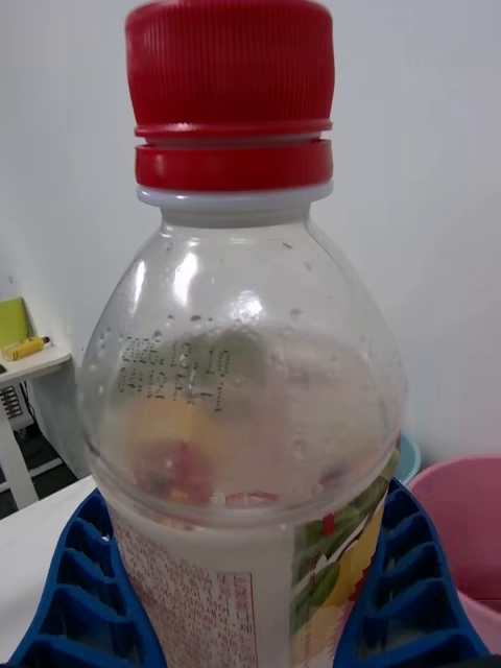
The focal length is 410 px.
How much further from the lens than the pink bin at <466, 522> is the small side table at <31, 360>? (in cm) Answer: roughly 120.8 centimeters
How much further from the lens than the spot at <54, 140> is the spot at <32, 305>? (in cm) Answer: roughly 82.1 centimeters
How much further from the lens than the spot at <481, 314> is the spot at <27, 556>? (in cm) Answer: roughly 31.1 centimeters
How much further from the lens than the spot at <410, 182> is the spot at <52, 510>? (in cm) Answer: roughly 40.8 centimeters
